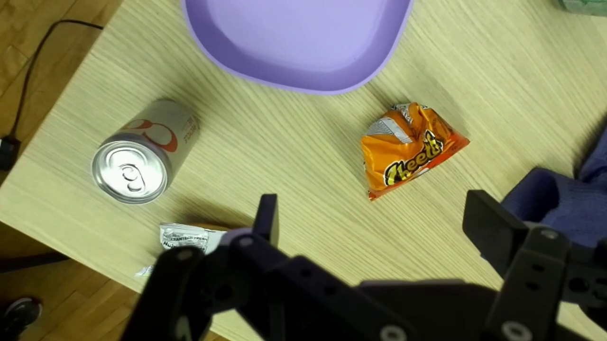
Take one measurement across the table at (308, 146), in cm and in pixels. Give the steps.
Physical size ≈ 58.4 cm
Opposite edges: (28, 146), (583, 146)
Size in the image = 583 − 28 = 555 px
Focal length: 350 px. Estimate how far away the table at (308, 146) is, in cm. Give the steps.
Depth = focal length × physical size ÷ size in the image = 350 × 58.4 ÷ 555 = 36.8 cm
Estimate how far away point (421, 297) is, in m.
0.092
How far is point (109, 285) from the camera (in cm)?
143.1
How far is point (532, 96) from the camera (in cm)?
35.0
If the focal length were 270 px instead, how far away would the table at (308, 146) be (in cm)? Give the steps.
Depth = focal length × physical size ÷ size in the image = 270 × 58.4 ÷ 555 = 28.4 cm
